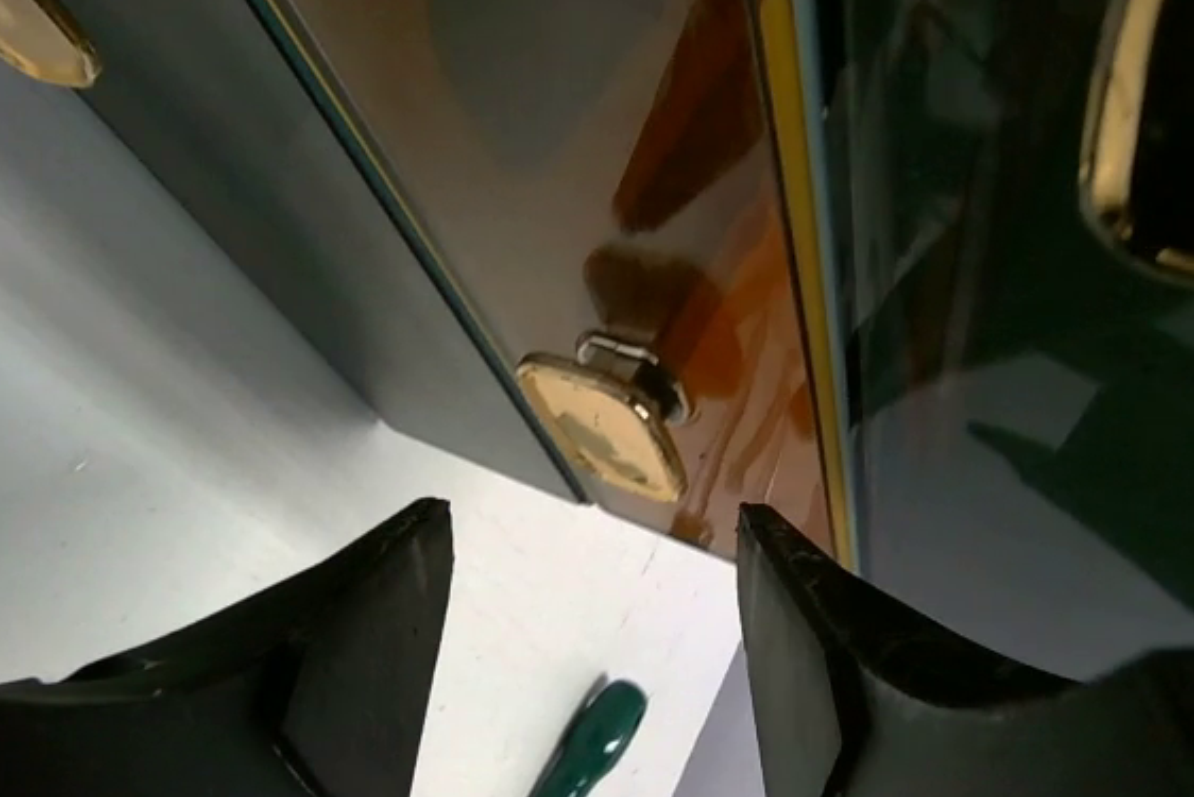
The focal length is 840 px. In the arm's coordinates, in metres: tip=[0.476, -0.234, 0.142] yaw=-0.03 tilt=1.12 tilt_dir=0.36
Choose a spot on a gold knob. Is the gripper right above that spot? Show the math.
Gold knob: at (600, 424)
Spot straight below the gripper: (156, 378)
Offset right in the picture ≈ 0.009 m
Offset up in the picture ≈ 0.015 m (measured in the arm's xy plane; from this camera angle, the point appears below the landing spot)
Picture right, in the arm's axes = (cos(yaw), sin(yaw)) = (cos(-0.03), sin(-0.03)) = (1.000, -0.030)
Picture up, in the arm's axes = (-sin(yaw), cos(yaw)) = (0.030, 1.000)
Move = offset right · picture right + offset up · picture up = 0.009 · (1.000, -0.030) + 0.015 · (0.030, 1.000) = (0.009, 0.015) m
Target = tip + move = (0.476, -0.234) + (0.009, 0.015) = (0.485, -0.219) m
Length of the move = √(0.009² + 0.015²) = 0.017 m
Lined up (within 0.02 m)? 0.017 < 0.02, so yes
